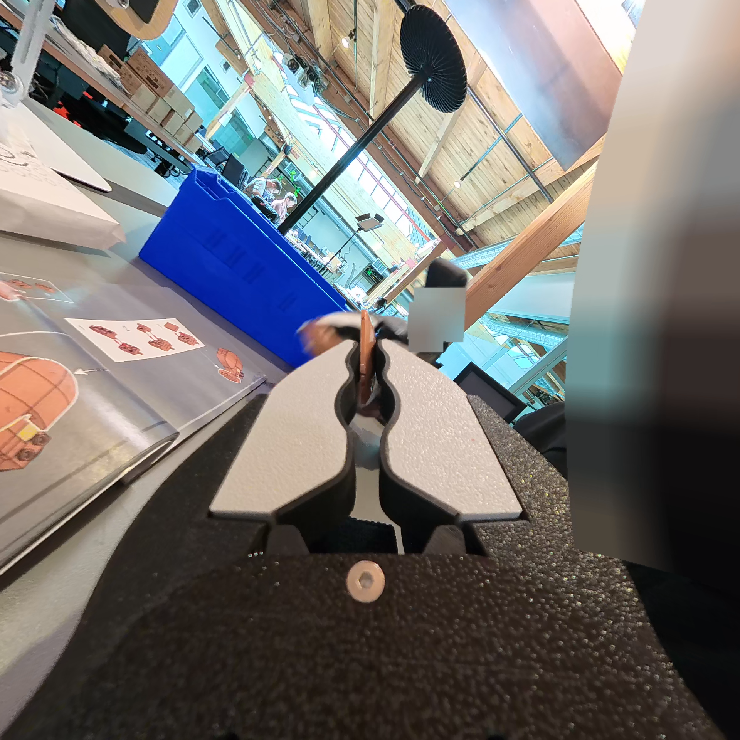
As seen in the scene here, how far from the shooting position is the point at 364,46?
4.46 m

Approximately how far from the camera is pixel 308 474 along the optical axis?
0.07 m

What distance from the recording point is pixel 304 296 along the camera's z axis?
35.9 centimetres

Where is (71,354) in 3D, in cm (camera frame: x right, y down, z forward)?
(-11.2, -0.6, 11.6)

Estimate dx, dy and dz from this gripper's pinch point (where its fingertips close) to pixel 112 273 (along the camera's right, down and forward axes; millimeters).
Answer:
(-204, -65, 104)

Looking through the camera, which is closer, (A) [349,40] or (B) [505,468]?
(B) [505,468]

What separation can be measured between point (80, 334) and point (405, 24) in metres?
1.90

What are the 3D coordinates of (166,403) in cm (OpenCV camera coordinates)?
(-11.9, 2.0, 18.1)

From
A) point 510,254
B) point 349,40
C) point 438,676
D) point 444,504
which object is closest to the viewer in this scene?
point 438,676

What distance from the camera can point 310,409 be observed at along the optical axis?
0.289ft

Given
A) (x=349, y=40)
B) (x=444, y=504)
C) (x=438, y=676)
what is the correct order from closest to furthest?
(x=438, y=676) < (x=444, y=504) < (x=349, y=40)

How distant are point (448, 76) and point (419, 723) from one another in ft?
6.26

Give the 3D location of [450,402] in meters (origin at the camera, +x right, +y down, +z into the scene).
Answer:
(0.024, 0.010, 0.092)

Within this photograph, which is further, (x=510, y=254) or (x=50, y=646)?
(x=510, y=254)

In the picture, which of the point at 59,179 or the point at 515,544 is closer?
the point at 515,544

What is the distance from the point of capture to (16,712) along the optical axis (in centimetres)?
7.6

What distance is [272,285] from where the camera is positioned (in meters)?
0.34

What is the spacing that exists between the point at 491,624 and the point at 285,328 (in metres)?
0.36

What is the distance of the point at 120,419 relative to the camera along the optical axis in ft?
0.37

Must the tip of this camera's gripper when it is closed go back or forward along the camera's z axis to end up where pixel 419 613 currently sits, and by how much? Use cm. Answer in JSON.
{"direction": "back", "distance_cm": 9.7}

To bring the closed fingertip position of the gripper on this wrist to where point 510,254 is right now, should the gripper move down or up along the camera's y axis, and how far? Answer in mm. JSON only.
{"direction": "up", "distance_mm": 658}

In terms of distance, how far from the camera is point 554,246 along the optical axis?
180.1cm

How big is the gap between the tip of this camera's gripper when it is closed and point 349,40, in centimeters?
628.8

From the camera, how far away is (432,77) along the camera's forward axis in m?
1.42

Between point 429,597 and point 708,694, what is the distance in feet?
0.89

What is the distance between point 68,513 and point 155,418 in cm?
4.4

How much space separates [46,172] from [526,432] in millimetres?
514
